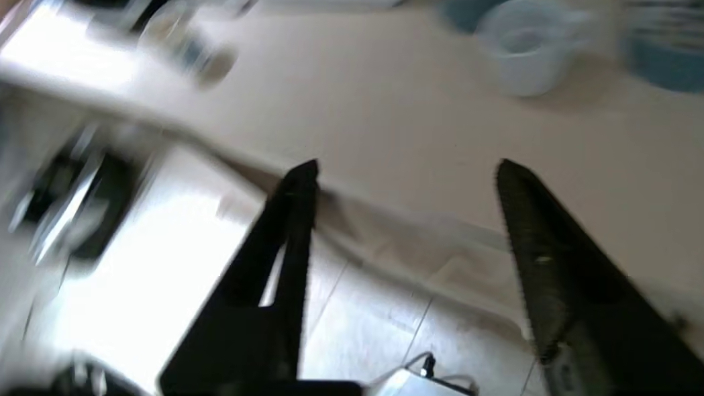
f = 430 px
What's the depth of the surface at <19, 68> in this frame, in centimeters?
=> 114.7 cm
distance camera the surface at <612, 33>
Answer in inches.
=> 17.1 in
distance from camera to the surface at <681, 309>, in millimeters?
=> 320 mm
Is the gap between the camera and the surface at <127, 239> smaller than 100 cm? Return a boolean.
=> false
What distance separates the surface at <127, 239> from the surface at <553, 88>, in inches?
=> 82.4 in
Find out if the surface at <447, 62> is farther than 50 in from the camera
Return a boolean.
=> false
